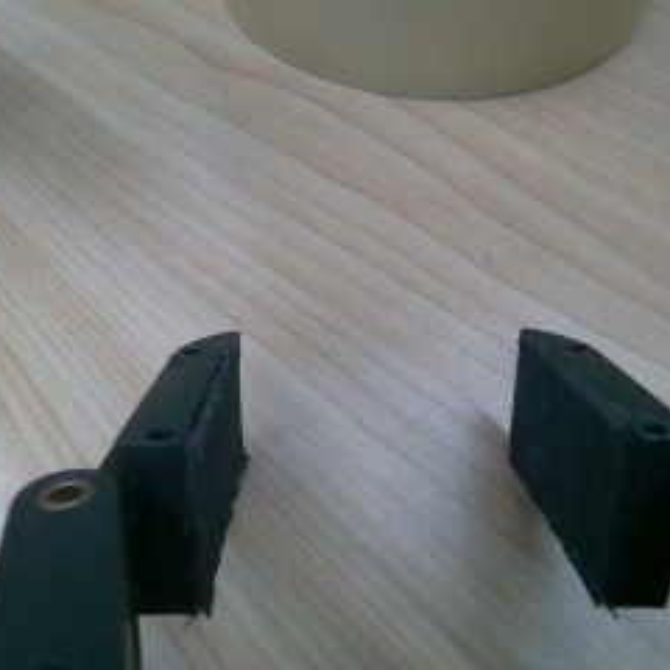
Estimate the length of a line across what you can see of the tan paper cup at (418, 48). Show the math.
Physical size ≈ 9.6 cm
Edges: (266, 48), (618, 48)
Apparent size = 618 - 266 = 352 px
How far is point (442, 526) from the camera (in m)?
0.10
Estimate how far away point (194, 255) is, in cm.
13.2
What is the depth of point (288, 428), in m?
0.11
